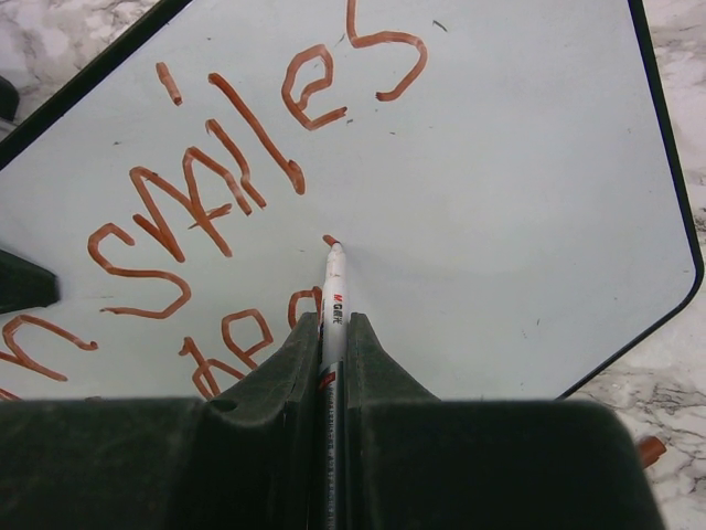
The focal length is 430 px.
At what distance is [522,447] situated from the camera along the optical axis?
0.03m

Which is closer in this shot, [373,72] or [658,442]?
[373,72]

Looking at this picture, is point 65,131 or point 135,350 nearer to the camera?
point 65,131

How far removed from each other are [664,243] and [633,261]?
0.072ft

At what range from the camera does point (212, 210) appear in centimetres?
16.4

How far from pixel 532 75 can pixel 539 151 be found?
0.03 m

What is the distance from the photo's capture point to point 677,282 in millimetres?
267

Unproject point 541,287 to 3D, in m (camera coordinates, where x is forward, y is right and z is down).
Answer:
(0.228, 0.098, 0.011)

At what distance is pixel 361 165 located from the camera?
170mm

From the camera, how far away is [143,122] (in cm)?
14.5

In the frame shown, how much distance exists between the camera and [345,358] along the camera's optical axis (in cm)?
10.3

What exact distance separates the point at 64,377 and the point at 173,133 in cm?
11.2

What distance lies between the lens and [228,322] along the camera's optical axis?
7.37 inches

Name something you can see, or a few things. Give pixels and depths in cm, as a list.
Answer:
- white marker (333, 289): 15.7 cm

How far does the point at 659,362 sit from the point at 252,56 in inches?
12.38

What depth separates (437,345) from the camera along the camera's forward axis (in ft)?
0.73

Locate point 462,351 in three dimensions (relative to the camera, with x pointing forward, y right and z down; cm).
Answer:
(23.2, 5.7, 4.5)

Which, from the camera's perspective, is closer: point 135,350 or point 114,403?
point 114,403
